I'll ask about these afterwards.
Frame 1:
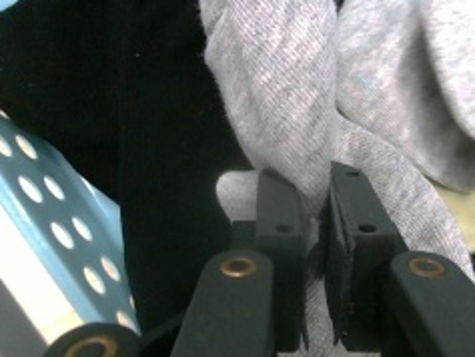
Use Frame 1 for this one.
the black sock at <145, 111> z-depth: 14.2cm.
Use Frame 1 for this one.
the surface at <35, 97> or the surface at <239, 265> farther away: The surface at <35, 97>.
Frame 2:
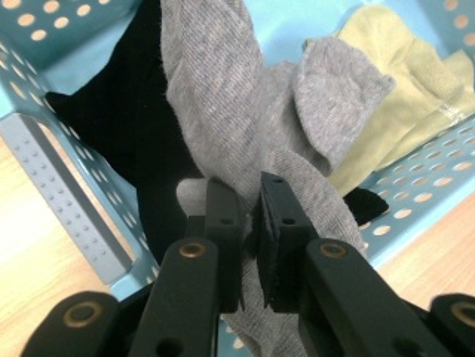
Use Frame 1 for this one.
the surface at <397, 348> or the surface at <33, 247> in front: The surface at <397, 348>.
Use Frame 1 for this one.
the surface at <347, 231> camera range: 8.0cm.
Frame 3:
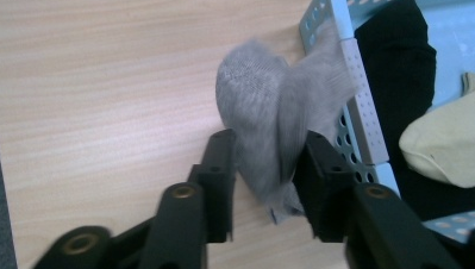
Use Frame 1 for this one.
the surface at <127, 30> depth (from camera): 14.1cm.
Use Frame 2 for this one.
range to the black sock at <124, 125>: 18.9cm.
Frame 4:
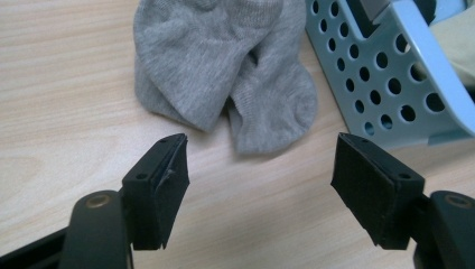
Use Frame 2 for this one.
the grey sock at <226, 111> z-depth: 9.2cm.
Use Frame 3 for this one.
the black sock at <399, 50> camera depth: 23.0cm.
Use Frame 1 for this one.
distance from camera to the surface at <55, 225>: 12.0cm.
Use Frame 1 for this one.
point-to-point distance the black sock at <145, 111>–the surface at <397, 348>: 10.3cm.
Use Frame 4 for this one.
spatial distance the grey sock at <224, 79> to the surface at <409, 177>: 9.2cm.
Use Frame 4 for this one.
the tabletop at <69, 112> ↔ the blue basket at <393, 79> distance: 18.6cm.
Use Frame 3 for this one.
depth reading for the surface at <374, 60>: 23.0cm.
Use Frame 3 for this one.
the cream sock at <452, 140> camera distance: 23.9cm.
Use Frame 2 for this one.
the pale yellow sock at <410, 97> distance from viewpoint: 23.0cm.
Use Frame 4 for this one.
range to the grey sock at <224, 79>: 12.8cm.
